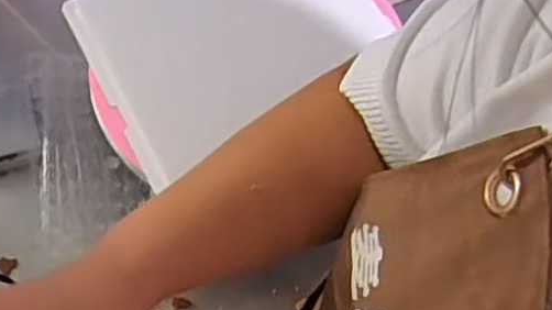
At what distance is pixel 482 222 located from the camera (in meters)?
0.329

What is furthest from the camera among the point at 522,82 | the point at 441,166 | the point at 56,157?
the point at 56,157

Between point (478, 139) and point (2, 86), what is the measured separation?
539 millimetres

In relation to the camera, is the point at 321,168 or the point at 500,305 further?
the point at 321,168

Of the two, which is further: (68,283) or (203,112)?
(203,112)

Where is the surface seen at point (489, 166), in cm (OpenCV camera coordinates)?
(9.2, 0.5, 33.1)

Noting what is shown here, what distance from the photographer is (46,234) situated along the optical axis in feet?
2.229

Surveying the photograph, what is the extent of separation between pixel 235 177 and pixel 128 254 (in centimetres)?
7.7

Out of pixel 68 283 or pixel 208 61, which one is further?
pixel 208 61

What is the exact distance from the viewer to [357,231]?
40.3cm

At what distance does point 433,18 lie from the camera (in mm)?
412

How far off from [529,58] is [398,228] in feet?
0.341

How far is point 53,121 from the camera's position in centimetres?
71.8

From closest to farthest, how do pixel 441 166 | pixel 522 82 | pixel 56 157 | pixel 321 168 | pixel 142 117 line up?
pixel 522 82 < pixel 441 166 < pixel 321 168 < pixel 142 117 < pixel 56 157

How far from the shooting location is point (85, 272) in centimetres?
38.1

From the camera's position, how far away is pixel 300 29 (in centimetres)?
68.4

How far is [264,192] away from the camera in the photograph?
1.408 ft

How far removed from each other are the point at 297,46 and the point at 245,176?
27.2 centimetres

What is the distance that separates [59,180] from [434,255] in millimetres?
448

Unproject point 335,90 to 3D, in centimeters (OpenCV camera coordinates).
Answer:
(3.6, -4.0, 45.8)

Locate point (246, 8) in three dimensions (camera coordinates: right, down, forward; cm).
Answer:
(-2.7, -13.4, 66.7)

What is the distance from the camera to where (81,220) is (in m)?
0.694

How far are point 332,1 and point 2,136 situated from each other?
13.91 inches
